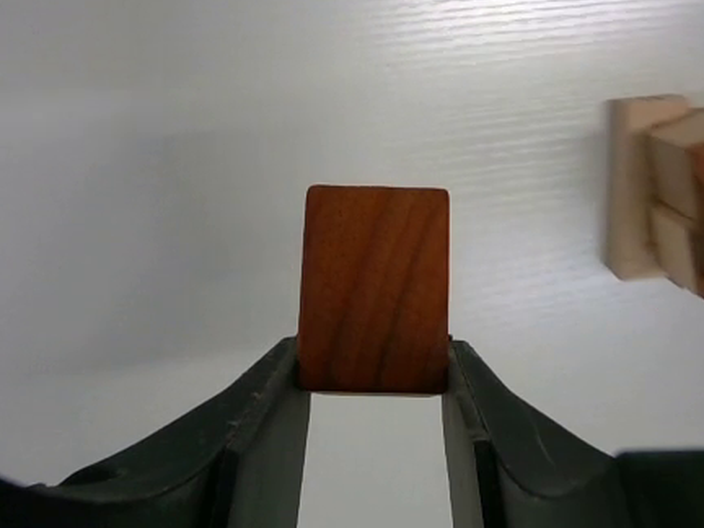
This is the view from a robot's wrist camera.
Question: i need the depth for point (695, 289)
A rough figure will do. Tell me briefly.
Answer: Its depth is about 23 cm.

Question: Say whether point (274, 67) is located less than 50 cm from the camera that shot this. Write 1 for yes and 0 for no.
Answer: 1

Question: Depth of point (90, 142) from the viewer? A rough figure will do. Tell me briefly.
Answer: I'd say 25 cm.

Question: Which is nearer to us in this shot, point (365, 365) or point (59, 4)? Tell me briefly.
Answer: Point (365, 365) is nearer the lens.

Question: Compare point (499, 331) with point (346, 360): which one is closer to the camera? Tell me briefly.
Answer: I'd say point (346, 360).

